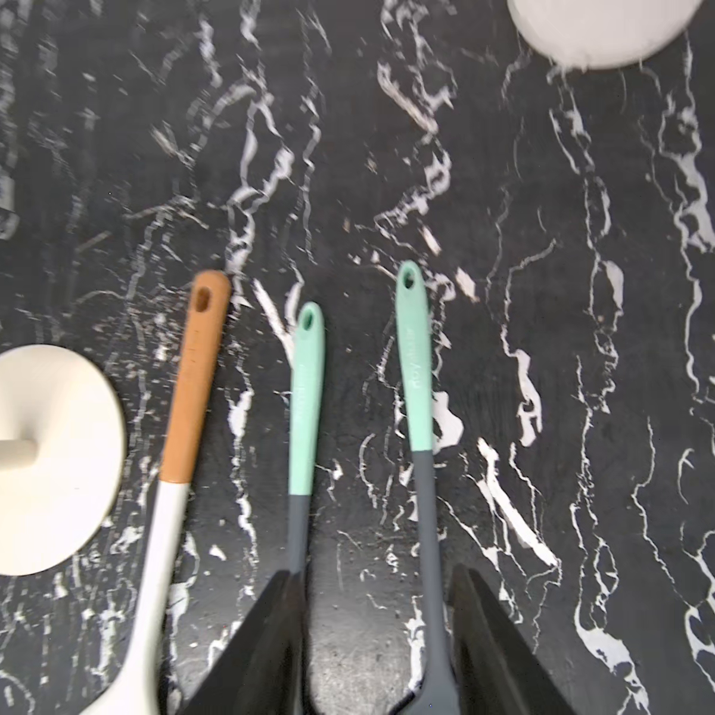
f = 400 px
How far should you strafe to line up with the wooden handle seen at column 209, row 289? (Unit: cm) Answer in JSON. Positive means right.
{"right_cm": -10.8}
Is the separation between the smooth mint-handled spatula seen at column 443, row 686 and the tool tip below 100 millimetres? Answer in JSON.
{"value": false}
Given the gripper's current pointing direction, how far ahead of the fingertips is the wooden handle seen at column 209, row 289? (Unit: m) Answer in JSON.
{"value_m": 0.181}
